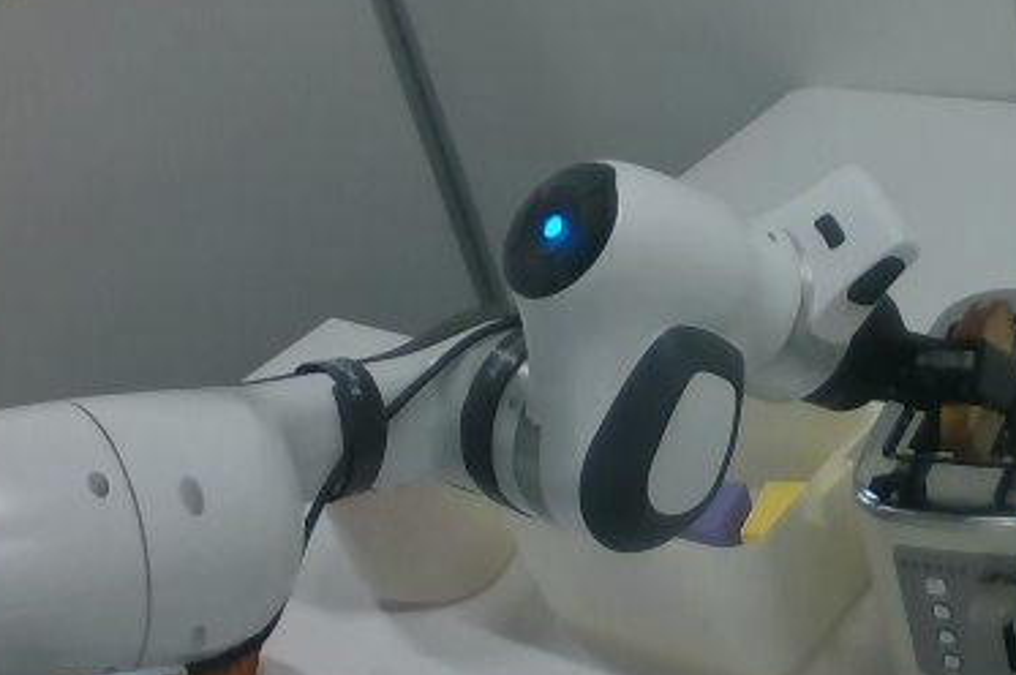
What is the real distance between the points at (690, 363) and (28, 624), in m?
0.31
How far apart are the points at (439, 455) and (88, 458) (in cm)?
24.9
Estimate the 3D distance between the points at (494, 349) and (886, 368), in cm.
21.4
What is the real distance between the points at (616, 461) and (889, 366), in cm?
20.1
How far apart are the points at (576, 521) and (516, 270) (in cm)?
11.9
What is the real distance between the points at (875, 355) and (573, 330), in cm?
20.2
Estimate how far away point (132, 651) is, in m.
0.60
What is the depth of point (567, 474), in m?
0.76
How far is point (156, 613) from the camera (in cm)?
59.5
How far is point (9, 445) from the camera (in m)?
0.58
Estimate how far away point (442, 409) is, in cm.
81.5
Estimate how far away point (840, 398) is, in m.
0.89
